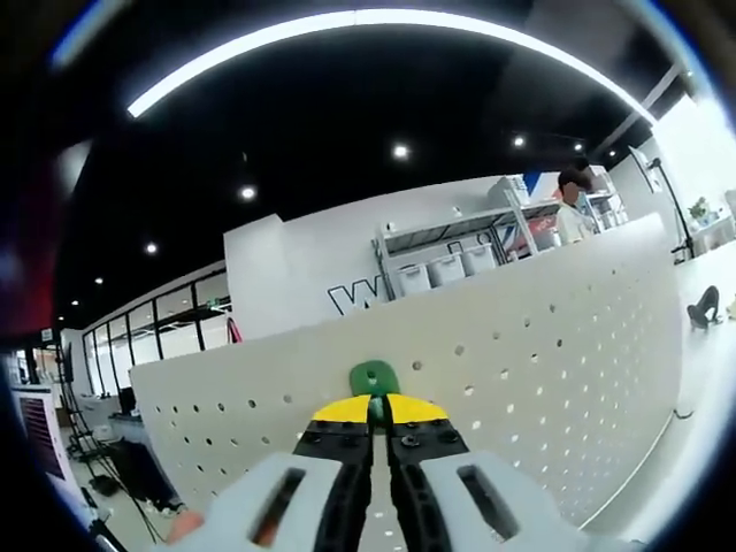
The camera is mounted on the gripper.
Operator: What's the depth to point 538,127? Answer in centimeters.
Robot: About 226.2 cm from the camera.
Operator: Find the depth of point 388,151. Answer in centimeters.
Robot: Approximately 245.2 cm.
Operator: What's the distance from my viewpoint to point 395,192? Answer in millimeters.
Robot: That's 2931 mm.
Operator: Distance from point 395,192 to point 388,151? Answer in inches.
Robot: Roughly 23.4 in in a straight line.
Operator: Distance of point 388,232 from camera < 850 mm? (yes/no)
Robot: no
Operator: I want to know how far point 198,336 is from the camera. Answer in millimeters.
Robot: Roughly 2817 mm.
